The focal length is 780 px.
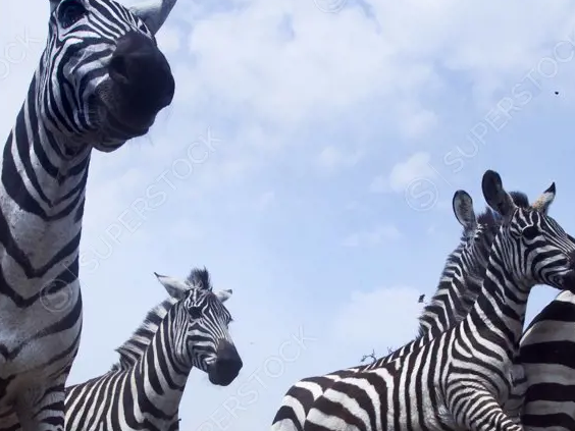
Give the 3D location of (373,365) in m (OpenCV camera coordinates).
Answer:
(0.72, 1.25, 6.48)

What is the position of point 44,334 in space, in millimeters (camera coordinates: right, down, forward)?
(-1240, 606, 3840)

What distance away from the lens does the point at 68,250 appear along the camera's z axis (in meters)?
4.12

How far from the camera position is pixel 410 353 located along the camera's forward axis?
6137 mm

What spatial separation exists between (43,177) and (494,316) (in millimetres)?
3270

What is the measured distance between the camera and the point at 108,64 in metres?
3.69

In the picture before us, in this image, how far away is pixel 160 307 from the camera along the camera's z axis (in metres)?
9.81

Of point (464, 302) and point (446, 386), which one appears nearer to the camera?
point (446, 386)

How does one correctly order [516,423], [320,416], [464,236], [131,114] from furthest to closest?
[464,236], [320,416], [516,423], [131,114]

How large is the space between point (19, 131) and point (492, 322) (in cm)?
343

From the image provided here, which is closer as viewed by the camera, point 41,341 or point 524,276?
point 41,341

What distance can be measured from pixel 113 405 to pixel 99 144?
15.7 ft

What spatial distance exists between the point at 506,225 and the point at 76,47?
129 inches

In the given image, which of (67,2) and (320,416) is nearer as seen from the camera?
(67,2)

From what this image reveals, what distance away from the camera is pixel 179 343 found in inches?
310

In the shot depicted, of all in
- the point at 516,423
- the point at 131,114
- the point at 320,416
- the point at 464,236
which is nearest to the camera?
the point at 131,114

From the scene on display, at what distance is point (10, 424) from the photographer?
429 cm

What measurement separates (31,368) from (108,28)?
176cm

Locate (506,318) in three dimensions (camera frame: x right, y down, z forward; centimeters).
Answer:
(152, 72, 552)

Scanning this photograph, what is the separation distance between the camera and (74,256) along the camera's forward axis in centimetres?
416

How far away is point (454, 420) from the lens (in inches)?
207

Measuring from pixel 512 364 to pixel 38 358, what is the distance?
10.7ft

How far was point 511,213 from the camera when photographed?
5664 millimetres
